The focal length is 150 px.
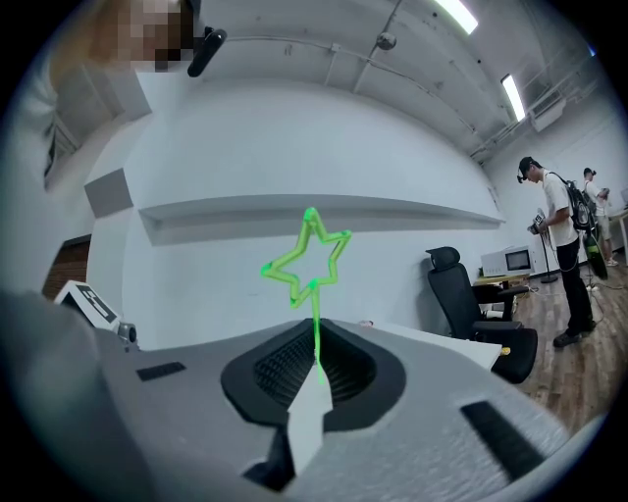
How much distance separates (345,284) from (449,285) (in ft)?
2.425

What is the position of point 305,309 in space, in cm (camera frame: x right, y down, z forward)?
(-4.9, 31.3, 71.9)

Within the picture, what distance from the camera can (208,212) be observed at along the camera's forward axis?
70.7 cm

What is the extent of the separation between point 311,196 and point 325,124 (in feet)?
2.399

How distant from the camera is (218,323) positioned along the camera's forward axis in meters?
0.603

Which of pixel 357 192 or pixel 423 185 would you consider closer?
pixel 357 192

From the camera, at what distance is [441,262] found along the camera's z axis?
2.768 feet

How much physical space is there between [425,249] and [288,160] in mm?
1211

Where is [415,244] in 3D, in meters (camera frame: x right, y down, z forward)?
(0.792, -0.025, 1.042)

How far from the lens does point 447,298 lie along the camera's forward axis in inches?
28.67

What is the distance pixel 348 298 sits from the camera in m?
0.786

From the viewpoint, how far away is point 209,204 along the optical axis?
64.2 cm

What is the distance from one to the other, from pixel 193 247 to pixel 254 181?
18.99 inches

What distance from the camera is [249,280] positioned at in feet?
2.299

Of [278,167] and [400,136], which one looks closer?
[278,167]

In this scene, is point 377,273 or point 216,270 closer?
point 216,270

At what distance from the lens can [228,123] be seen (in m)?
0.746

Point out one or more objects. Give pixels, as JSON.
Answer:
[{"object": "star stick", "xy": [315, 313]}]
